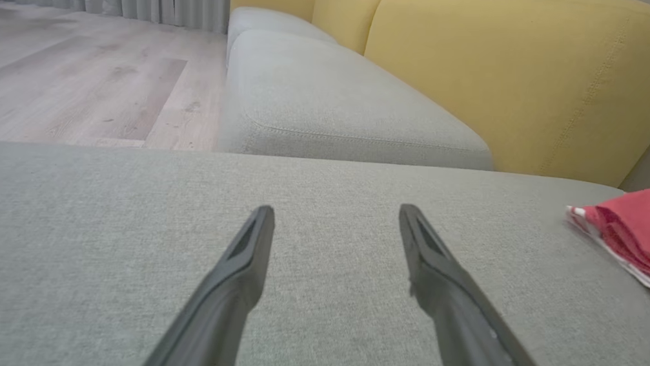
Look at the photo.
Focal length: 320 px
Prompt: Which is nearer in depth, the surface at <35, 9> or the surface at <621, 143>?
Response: Looking at the surface at <35, 9> and the surface at <621, 143>, what sits nearer the lens is the surface at <621, 143>.

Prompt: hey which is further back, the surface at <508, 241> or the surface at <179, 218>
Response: Of the two, the surface at <508, 241> and the surface at <179, 218>, the farther is the surface at <508, 241>.

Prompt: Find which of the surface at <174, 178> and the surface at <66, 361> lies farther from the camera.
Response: Of the surface at <174, 178> and the surface at <66, 361>, the more distant from the viewpoint is the surface at <174, 178>.

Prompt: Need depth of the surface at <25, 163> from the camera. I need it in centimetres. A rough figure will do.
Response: The surface at <25, 163> appears at a camera distance of 26 centimeters.

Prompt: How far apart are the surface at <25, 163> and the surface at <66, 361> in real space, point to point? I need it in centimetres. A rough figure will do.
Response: The distance separating the surface at <25, 163> and the surface at <66, 361> is roughly 21 centimeters.

